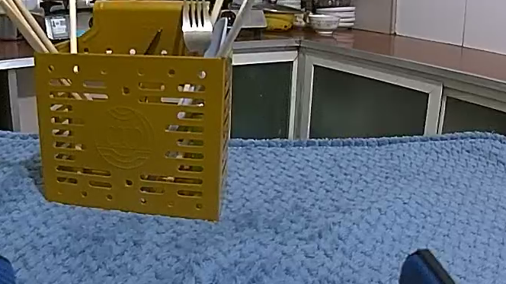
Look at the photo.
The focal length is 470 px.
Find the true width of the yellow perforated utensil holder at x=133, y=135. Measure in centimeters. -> Something like 15.5 centimeters.
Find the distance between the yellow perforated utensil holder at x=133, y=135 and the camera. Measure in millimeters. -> About 363 millimeters.
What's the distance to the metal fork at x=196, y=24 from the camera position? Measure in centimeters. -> Somewhere near 39.1 centimeters.
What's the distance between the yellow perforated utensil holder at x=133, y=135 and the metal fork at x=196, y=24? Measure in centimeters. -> About 10.8 centimeters apart.
